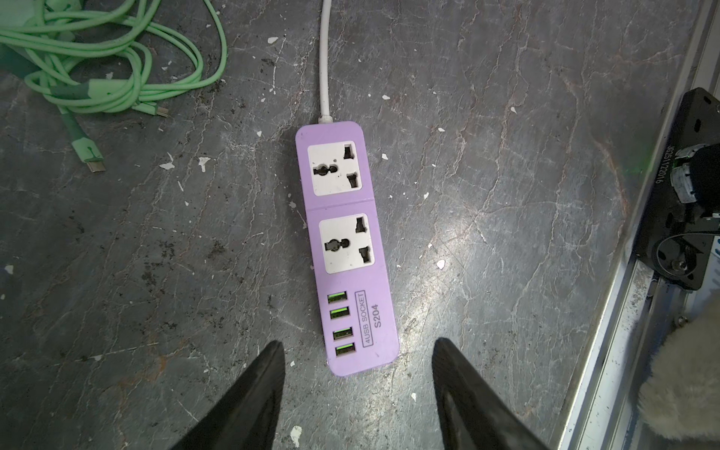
Depth comparison between the purple power strip at pixel <347, 250> and point <460, 314>: which is farther? Point <460, 314>.
How far is the purple power strip at pixel <347, 250> from the dark floor at pixel <156, 254>? 5.4in.
point <284, 106> further than 10in from cam No.
Compute the depth of the dark floor at pixel <156, 254> in camera coordinates. 7.0in.
Point <646, 55>: how much farther than point <392, 386>? 3.4in.
